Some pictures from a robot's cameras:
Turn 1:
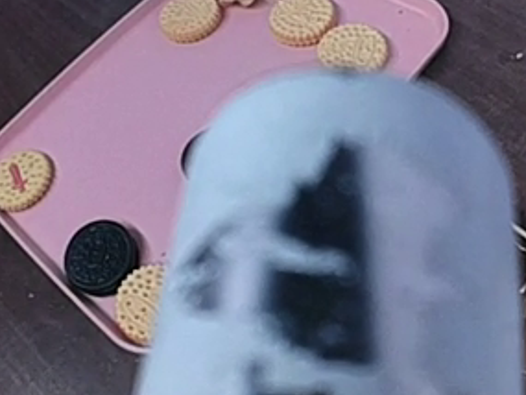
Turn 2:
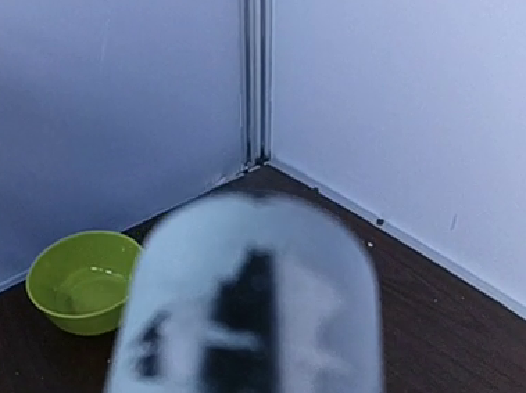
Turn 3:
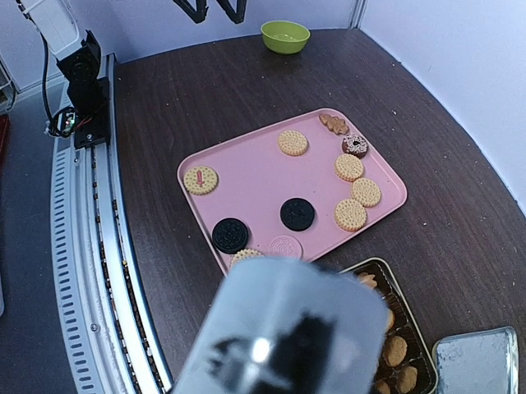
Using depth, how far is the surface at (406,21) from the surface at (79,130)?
Looks like 815 mm.

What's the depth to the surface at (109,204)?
Roughly 365 mm.

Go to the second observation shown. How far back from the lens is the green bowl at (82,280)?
Around 434 mm.

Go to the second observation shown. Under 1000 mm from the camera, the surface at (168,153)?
Yes.

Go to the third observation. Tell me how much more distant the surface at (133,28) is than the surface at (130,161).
Close to 131 mm.

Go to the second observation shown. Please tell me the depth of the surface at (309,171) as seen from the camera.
Approximately 637 mm.

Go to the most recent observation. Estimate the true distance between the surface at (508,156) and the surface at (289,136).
504 mm or so.

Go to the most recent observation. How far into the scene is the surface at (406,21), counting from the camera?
Somewhere near 588 mm.

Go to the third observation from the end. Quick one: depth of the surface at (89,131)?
Looks like 427 mm.

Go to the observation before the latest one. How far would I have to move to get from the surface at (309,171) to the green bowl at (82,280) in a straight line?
Approximately 335 mm.

